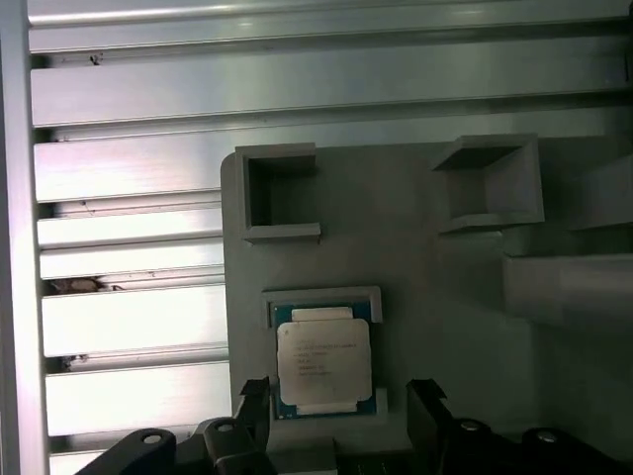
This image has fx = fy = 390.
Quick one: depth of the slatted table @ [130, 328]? I'd estimate 7.9in.
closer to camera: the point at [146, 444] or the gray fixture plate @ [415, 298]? Closer: the point at [146, 444]
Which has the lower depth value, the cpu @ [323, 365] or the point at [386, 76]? Closer: the cpu @ [323, 365]
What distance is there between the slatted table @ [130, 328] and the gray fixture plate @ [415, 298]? My estimate is 5.8in.
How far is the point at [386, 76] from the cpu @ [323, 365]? My estimate is 6.0in.
